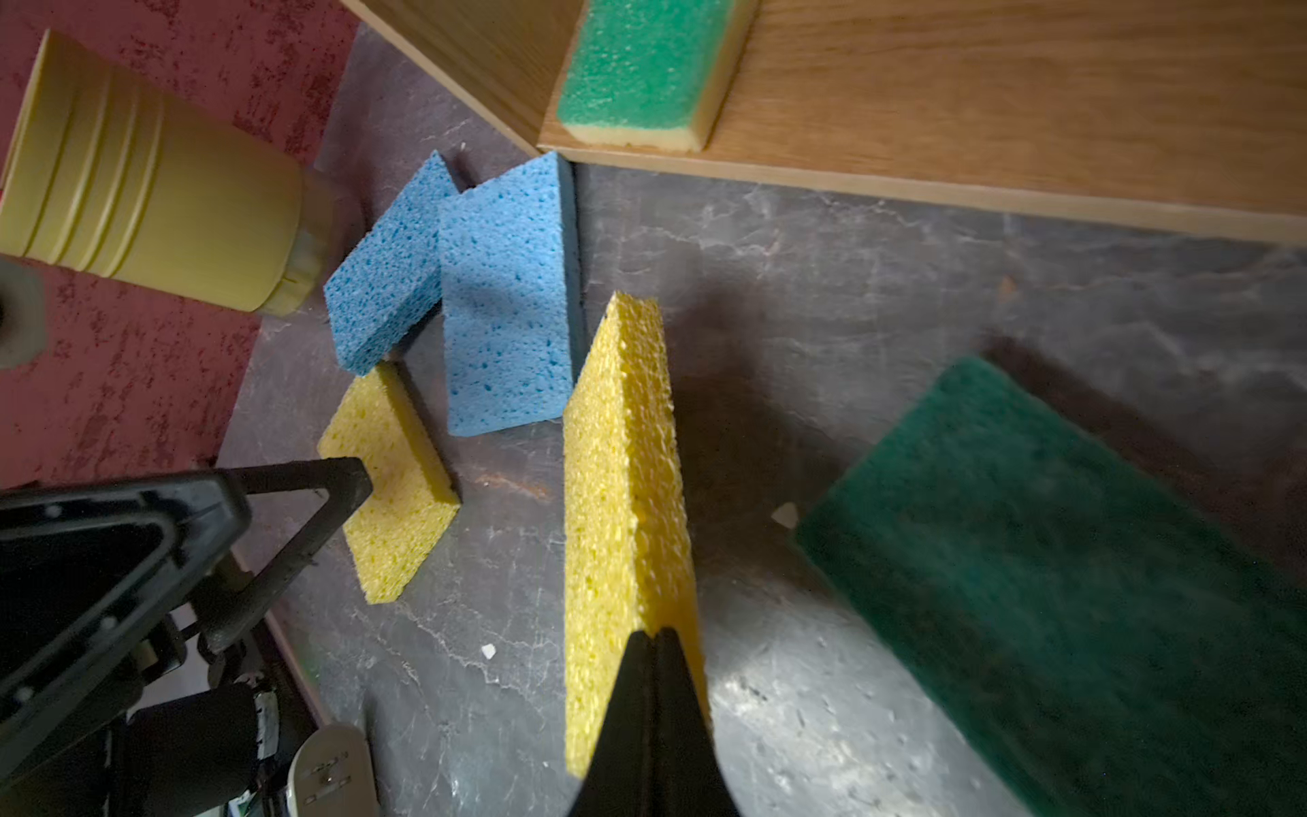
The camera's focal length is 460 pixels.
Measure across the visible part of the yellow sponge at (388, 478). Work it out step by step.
Real size ≈ 12.2 cm
Edges: (357, 378), (417, 567)
Size in the image = √((417 - 357)² + (567 - 378)²) = 198 px
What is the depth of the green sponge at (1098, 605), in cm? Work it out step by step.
Real size ≈ 6.9 cm
Edges: (986, 757), (1176, 500)
Size in the image = √((1176 - 986)² + (757 - 500)²) = 320 px
Depth = focal length × real size / size in the image = 460 × 6.9 / 320 = 9.9 cm
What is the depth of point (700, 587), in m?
0.170
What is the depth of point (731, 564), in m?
0.165
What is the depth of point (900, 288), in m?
0.149
